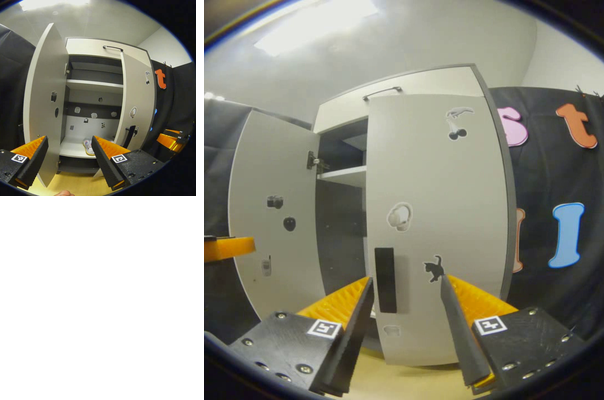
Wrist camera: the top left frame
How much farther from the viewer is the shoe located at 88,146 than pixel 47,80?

around 0.274 m

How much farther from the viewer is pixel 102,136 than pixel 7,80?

around 0.308 m

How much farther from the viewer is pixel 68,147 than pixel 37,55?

around 0.326 m

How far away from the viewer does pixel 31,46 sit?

around 0.541 m

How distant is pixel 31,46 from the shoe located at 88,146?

around 1.120 m

